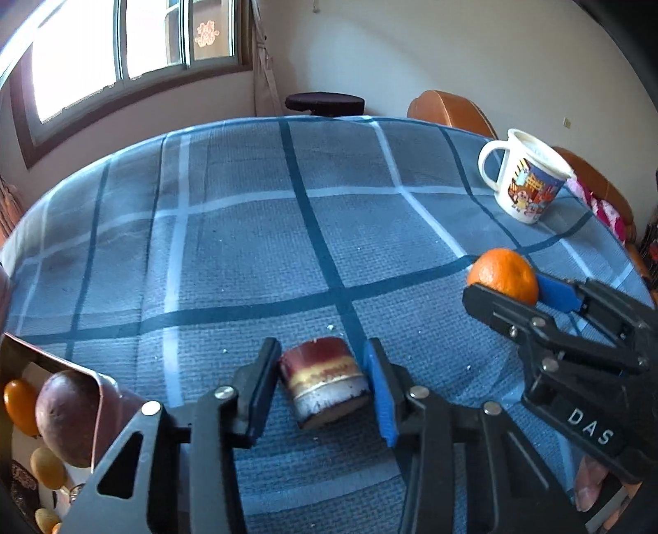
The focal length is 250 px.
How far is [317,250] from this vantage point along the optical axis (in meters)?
0.176

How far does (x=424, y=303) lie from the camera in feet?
0.490

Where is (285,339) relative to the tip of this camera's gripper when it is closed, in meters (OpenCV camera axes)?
(-0.019, -0.004, 0.001)

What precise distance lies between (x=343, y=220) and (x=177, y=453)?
0.606ft

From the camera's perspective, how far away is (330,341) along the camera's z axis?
0.338ft

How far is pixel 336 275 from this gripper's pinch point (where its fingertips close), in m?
0.052

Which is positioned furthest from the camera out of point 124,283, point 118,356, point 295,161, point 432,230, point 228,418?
point 295,161

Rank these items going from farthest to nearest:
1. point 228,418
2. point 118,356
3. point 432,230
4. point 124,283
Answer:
point 432,230
point 124,283
point 118,356
point 228,418

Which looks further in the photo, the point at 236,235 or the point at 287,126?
the point at 287,126

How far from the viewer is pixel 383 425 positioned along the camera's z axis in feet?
0.245

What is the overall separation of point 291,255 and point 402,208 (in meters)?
0.114

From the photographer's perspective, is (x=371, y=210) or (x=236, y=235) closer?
(x=236, y=235)

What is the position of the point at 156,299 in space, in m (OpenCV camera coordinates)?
(-0.106, 0.012, 0.136)

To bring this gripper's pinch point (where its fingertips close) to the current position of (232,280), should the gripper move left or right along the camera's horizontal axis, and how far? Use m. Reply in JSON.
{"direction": "left", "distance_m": 0.055}

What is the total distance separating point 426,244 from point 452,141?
189 mm

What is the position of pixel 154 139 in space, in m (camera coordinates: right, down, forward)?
(-0.181, -0.154, 0.196)

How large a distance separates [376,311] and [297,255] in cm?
6.6

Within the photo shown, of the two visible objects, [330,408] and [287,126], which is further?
[287,126]

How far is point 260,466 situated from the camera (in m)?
0.086

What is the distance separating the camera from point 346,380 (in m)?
0.089

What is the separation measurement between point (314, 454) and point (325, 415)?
0.088ft

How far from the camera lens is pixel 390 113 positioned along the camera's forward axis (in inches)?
71.00

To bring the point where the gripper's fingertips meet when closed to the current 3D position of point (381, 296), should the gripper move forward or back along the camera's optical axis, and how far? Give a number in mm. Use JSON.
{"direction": "forward", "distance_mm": 23}

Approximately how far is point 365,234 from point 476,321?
10.3 centimetres

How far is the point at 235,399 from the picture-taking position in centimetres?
7.4

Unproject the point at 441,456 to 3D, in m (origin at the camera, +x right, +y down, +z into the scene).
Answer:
(0.031, 0.045, 0.047)

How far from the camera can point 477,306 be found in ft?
0.357
